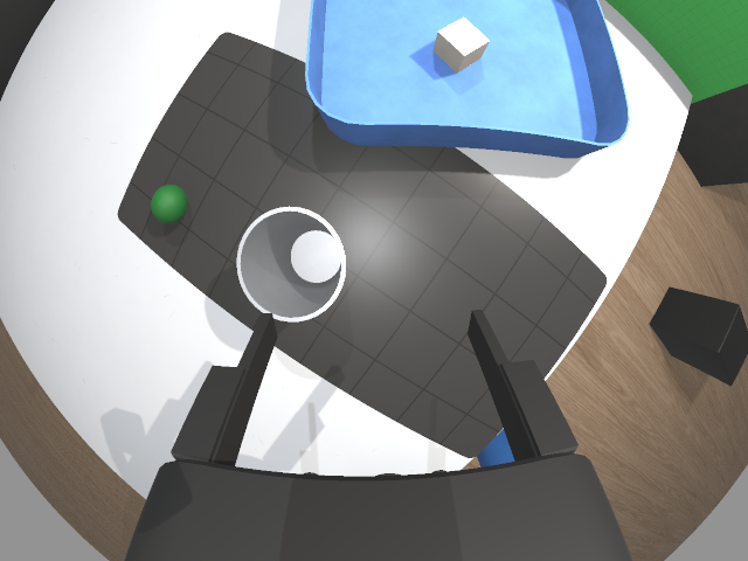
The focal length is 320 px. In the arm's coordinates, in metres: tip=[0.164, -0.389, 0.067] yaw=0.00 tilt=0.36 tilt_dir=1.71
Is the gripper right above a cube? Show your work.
Cube: at (461, 44)
Where the gripper would land: (378, 287)
Error right in the picture ≈ 0.076 m
Error up in the picture ≈ 0.220 m
Picture right, in the arm's axes = (cos(yaw), sin(yaw)) = (cos(0.00), sin(0.00)) = (1.000, 0.000)
Picture up, in the arm's axes = (-sin(yaw), cos(yaw)) = (0.000, 1.000)
Move = error right × picture right + error up × picture up = 0.076 × (1.000, 0.000) + 0.220 × (0.000, 1.000) = (0.076, 0.220) m
Target = tip + move = (0.164, -0.389) + (0.076, 0.220) = (0.240, -0.169) m
Distance to move = √(0.076² + 0.220²) = 0.233 m
Lined up (within 0.02 m)? 0.233 ≥ 0.02, so no
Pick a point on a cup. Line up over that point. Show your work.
Cup: at (291, 263)
Where the gripper would land: (378, 287)
Error right in the picture ≈ -0.080 m
Error up in the picture ≈ 0.024 m
Picture right, in the arm's axes = (cos(yaw), sin(yaw)) = (cos(0.00), sin(0.00)) = (1.000, 0.000)
Picture up, in the arm's axes = (-sin(yaw), cos(yaw)) = (0.000, 1.000)
Move = error right × picture right + error up × picture up = -0.080 × (1.000, 0.000) + 0.024 × (0.000, 1.000) = (-0.080, 0.024) m
Target = tip + move = (0.164, -0.389) + (-0.080, 0.024) = (0.084, -0.365) m
Distance to move = √((-0.080)² + 0.024²) = 0.084 m
Lined up before the move (within 0.02 m)? 0.084 ≥ 0.02, so no
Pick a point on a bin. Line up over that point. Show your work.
Bin: at (508, 85)
Where the gripper would land: (378, 287)
Error right in the picture ≈ 0.132 m
Error up in the picture ≈ 0.200 m
Picture right, in the arm's axes = (cos(yaw), sin(yaw)) = (cos(0.00), sin(0.00)) = (1.000, 0.000)
Picture up, in the arm's axes = (-sin(yaw), cos(yaw)) = (0.000, 1.000)
Move = error right × picture right + error up × picture up = 0.132 × (1.000, 0.000) + 0.200 × (0.000, 1.000) = (0.132, 0.200) m
Target = tip + move = (0.164, -0.389) + (0.132, 0.200) = (0.296, -0.189) m
Distance to move = √(0.132² + 0.200²) = 0.240 m
Lined up before the move (within 0.02 m)? 0.240 ≥ 0.02, so no
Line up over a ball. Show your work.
Ball: at (170, 203)
Where the gripper would land: (378, 287)
Error right in the picture ≈ -0.194 m
Error up in the picture ≈ 0.086 m
Picture right, in the arm's axes = (cos(yaw), sin(yaw)) = (cos(0.00), sin(0.00)) = (1.000, 0.000)
Picture up, in the arm's axes = (-sin(yaw), cos(yaw)) = (0.000, 1.000)
Move = error right × picture right + error up × picture up = -0.194 × (1.000, 0.000) + 0.086 × (0.000, 1.000) = (-0.194, 0.086) m
Target = tip + move = (0.164, -0.389) + (-0.194, 0.086) = (-0.030, -0.303) m
Distance to move = √((-0.194)² + 0.086²) = 0.212 m
Lined up before the move (within 0.02 m)? 0.212 ≥ 0.02, so no
